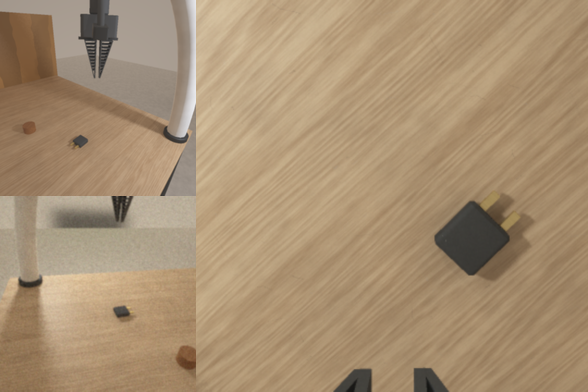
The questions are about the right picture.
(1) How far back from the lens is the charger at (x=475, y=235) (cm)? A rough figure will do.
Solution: The charger at (x=475, y=235) sits 36 centimeters from the camera.
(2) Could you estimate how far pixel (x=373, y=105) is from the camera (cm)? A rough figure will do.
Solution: From the viewpoint of this photo, pixel (x=373, y=105) is 36 centimeters away.
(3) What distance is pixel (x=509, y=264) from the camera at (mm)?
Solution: The z-distance from the camera to pixel (x=509, y=264) is 379 millimeters.
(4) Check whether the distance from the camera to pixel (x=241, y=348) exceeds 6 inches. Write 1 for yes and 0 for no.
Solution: 1
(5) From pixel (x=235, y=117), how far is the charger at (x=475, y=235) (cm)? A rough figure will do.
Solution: The estimated distance from the charger at (x=475, y=235) to pixel (x=235, y=117) is 19 centimeters.
